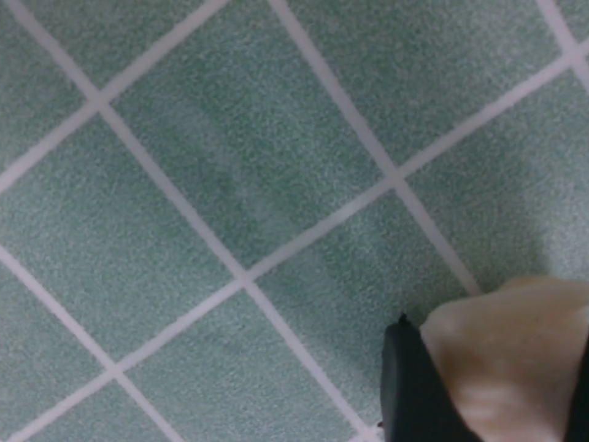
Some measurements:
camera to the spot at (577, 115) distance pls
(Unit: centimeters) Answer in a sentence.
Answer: Seen from the camera, the spot at (577, 115) lies at a depth of 11.5 cm.
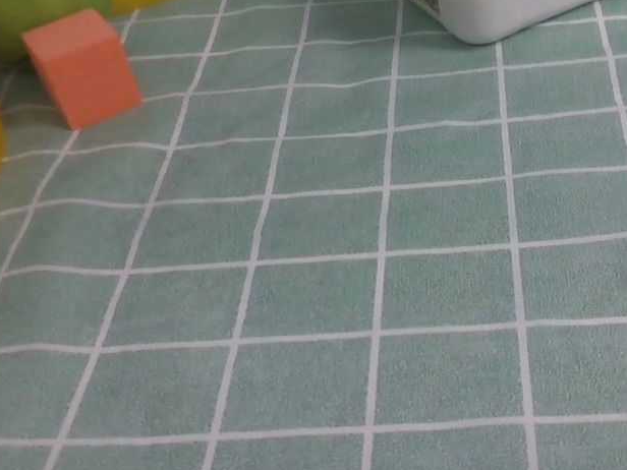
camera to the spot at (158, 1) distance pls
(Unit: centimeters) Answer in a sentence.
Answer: Seen from the camera, the spot at (158, 1) lies at a depth of 53.8 cm.
